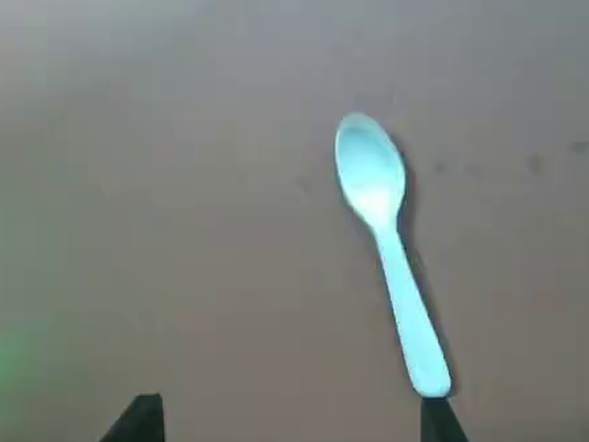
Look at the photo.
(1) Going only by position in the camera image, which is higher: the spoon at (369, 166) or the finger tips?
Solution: The spoon at (369, 166).
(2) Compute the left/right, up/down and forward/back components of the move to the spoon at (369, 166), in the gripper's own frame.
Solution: Right by 3.2 cm / up by 7.4 cm / forward by 11.6 cm.
